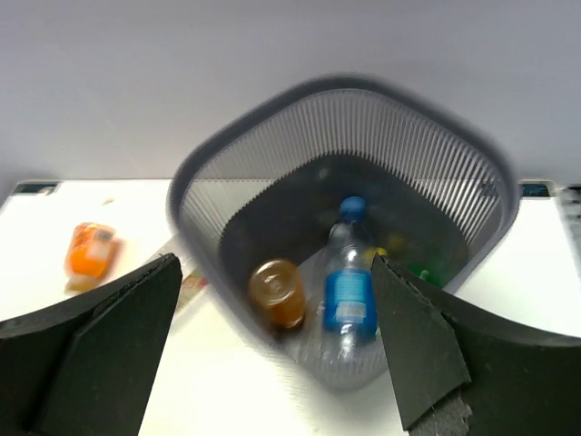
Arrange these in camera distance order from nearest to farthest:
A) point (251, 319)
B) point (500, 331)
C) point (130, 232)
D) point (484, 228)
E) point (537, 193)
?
point (500, 331), point (251, 319), point (484, 228), point (537, 193), point (130, 232)

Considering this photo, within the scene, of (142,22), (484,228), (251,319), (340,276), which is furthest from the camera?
(142,22)

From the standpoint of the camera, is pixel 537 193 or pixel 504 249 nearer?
pixel 504 249

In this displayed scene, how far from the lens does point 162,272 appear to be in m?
0.127

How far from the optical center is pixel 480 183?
0.984 ft

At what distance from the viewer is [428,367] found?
90mm

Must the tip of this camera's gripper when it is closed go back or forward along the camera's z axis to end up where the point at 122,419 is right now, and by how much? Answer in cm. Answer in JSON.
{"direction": "back", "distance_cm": 5.1}

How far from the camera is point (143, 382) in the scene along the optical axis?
112mm

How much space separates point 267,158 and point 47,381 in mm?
344

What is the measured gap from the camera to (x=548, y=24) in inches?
15.60

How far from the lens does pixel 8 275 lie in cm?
67.9

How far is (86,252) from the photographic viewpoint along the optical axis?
0.596m

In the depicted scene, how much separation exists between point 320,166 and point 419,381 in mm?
367

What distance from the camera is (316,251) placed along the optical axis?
577mm

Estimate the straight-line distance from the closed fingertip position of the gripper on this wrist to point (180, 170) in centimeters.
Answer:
20.8

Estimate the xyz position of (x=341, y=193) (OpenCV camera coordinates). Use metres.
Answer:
(0.068, -0.041, 0.479)

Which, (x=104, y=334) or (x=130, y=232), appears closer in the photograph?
(x=104, y=334)

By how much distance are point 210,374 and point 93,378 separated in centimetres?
47.1

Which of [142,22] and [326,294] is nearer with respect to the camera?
[326,294]

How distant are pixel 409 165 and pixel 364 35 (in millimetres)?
183

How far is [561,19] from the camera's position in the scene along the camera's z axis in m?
0.391

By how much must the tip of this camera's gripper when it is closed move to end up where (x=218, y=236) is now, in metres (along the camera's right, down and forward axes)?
(-0.071, -0.003, 0.232)

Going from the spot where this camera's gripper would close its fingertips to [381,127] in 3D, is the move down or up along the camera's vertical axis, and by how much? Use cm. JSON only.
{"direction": "up", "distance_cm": 11.8}

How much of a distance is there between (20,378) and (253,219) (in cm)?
37.0

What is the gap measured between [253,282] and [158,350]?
32.4 centimetres

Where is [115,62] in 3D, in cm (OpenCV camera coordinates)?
(-25.9, -23.8, 52.0)

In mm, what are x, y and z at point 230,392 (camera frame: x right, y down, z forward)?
(-85, 236, 493)
